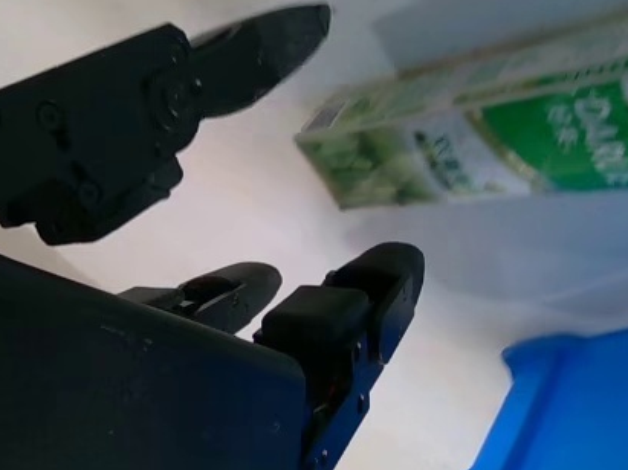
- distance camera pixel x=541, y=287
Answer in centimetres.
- The camera is 23.2cm from pixel x=541, y=287.
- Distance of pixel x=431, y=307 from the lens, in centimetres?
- About 28.1cm from the camera.
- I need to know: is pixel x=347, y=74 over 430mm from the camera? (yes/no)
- no
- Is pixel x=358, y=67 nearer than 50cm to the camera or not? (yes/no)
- yes
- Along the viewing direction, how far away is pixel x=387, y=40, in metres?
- Pixel x=387, y=40 sits about 0.187m away.
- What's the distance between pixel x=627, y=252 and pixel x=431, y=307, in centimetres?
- Straight line: 10.0cm.
